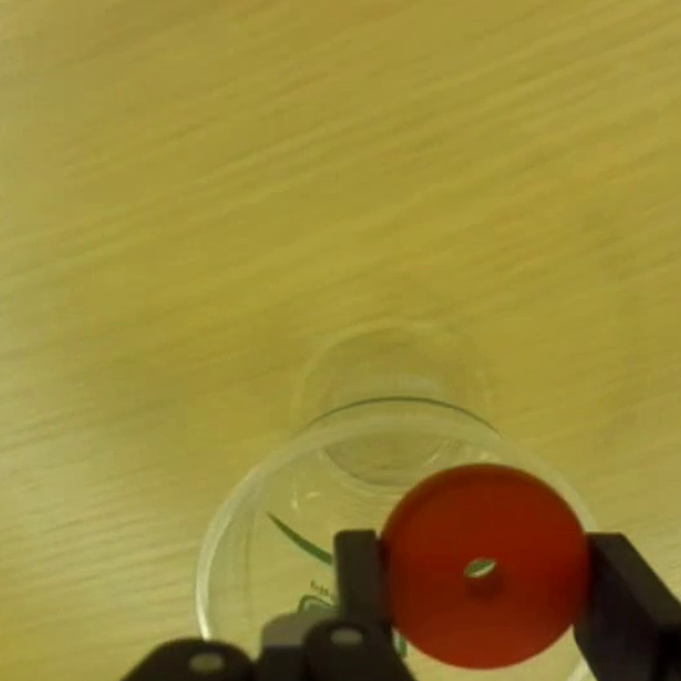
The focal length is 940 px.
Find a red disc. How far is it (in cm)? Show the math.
Location: (503, 615)
Endpoints: (475, 465), (496, 669)
Apparent size = sqrt((496 - 475)^2 + (669 - 465)^2) = 205 px
Real size: about 3.6 cm
Depth = focal length * real size / apparent size = 940 * 3.6 / 205 = 16.5 cm
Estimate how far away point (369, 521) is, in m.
0.316
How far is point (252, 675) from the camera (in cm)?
12.3
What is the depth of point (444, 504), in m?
0.160
